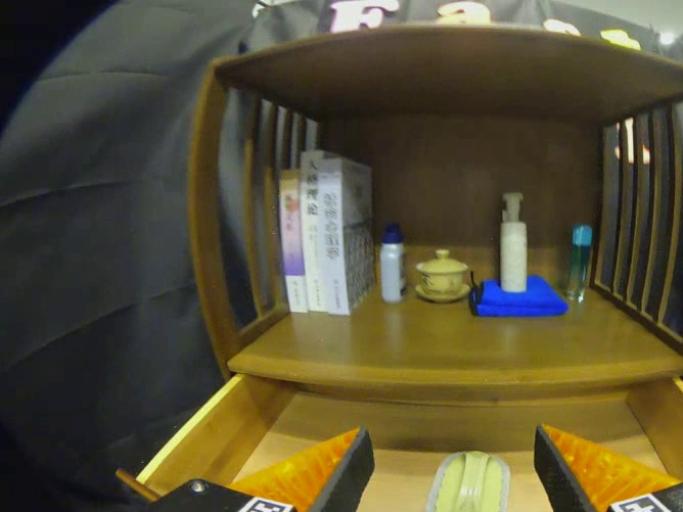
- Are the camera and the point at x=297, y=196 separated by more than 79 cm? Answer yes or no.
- No.
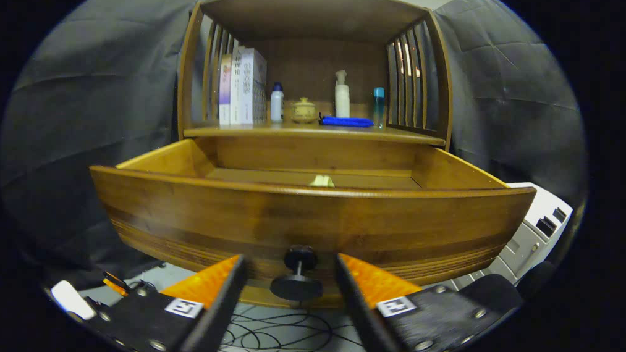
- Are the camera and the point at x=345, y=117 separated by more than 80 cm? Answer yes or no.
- No.
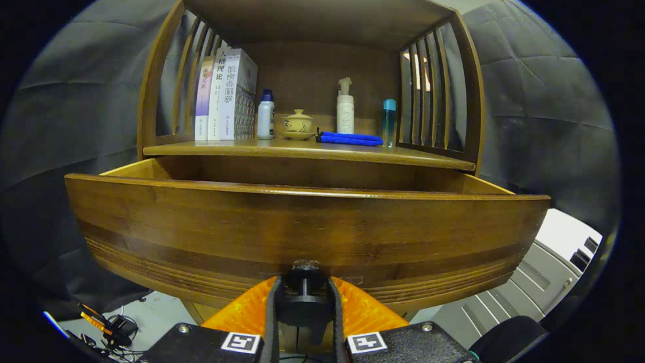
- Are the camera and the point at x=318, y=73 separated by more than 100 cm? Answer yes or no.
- No.
